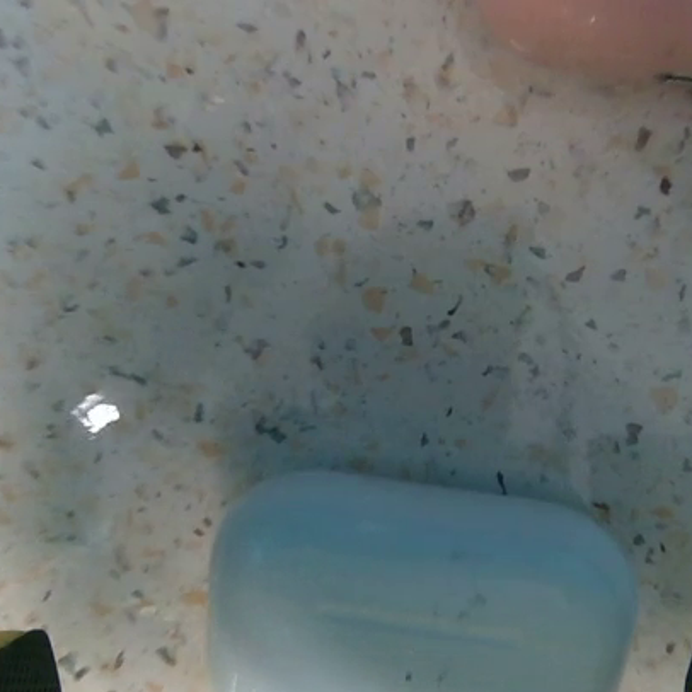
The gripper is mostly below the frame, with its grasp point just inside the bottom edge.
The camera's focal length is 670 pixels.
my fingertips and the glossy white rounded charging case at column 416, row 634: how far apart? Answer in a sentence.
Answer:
The glossy white rounded charging case at column 416, row 634 is located 0.9 centimetres from the end effector's fingertips.
